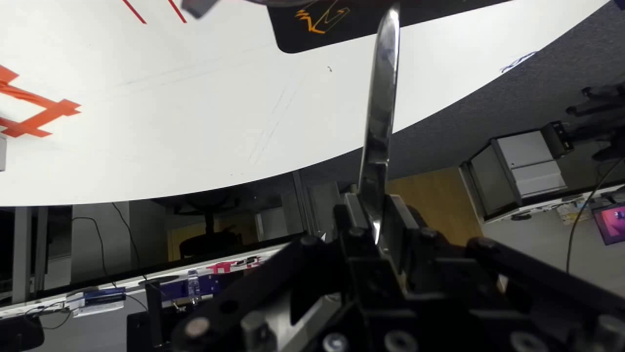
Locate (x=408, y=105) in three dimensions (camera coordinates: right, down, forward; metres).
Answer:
(0.168, -0.116, 0.553)

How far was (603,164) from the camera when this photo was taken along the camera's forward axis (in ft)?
10.732

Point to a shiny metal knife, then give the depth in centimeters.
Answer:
(382, 98), 14.7 centimeters

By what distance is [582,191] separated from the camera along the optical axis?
293.3 centimetres

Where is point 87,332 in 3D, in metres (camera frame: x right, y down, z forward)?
(-2.418, 1.722, 3.680)

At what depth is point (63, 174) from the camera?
53.8 cm

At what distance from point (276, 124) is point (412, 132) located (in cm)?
227.7

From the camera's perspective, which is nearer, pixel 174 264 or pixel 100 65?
pixel 100 65

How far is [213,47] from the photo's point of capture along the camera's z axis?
1.119ft

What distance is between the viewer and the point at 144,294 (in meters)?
2.178

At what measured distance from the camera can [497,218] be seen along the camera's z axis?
336.1 cm

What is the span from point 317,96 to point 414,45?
14.0cm

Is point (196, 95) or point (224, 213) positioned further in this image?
point (224, 213)

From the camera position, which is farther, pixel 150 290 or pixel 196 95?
pixel 150 290

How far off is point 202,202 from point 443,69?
281.2 cm

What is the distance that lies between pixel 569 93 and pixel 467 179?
4.731ft

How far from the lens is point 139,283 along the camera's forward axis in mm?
2070

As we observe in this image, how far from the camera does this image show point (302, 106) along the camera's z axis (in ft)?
1.606
